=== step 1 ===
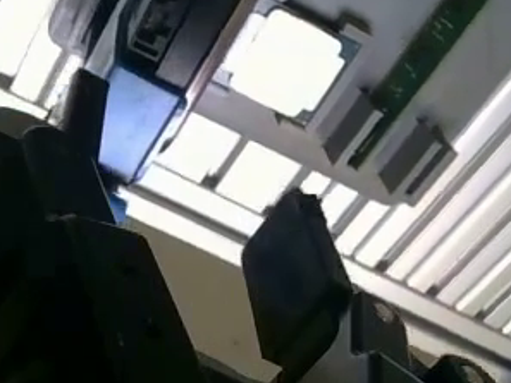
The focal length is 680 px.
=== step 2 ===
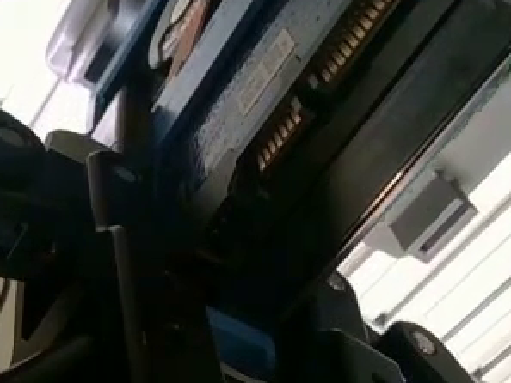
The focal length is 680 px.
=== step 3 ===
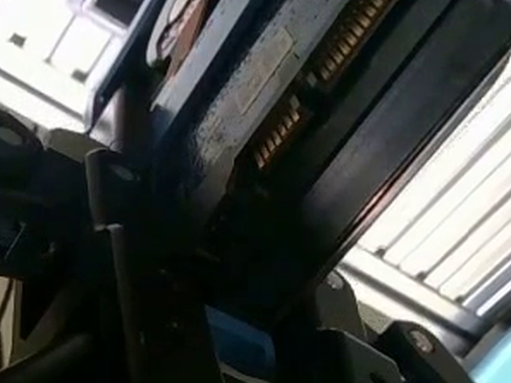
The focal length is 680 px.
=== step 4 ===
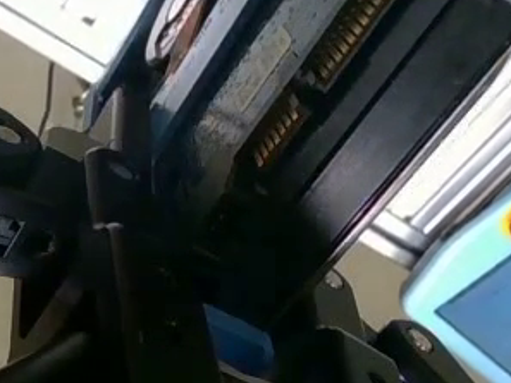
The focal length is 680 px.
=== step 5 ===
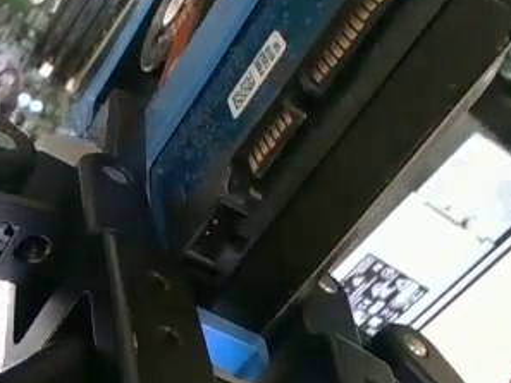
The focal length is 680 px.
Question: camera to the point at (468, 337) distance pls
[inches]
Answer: 17.4 inches

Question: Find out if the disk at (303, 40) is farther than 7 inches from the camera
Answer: no

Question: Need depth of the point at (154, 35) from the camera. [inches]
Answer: 6.8 inches

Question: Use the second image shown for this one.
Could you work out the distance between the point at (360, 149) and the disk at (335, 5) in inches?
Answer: 0.9 inches

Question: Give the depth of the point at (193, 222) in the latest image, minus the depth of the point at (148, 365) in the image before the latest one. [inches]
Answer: 1.5 inches

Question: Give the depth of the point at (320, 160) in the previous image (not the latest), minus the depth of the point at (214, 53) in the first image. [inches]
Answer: -2.5 inches

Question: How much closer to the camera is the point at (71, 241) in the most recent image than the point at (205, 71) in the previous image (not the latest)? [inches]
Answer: 1.2 inches

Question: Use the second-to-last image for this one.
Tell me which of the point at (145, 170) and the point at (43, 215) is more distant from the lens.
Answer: the point at (145, 170)

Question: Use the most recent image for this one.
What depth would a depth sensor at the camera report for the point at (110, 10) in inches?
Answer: 17.4 inches

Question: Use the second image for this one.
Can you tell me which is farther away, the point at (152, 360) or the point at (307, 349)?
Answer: the point at (307, 349)

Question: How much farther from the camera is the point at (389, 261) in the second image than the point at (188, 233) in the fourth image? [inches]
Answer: 10.1 inches

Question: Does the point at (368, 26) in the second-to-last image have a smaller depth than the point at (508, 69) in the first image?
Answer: yes

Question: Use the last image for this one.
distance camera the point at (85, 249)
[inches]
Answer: 3.7 inches

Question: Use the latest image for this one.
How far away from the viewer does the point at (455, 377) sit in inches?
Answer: 4.6 inches

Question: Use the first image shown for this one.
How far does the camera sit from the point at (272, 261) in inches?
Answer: 5.5 inches

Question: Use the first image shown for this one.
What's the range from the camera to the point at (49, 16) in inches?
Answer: 12.2 inches

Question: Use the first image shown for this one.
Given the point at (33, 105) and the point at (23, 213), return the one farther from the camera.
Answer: the point at (33, 105)

